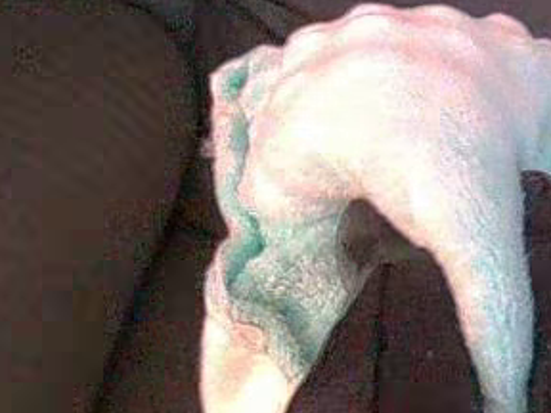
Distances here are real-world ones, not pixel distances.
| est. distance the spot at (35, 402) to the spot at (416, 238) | 35.1 cm |
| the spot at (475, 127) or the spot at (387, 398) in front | the spot at (387, 398) |
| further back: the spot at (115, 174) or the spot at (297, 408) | the spot at (115, 174) |
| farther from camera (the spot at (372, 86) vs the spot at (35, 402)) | the spot at (35, 402) |
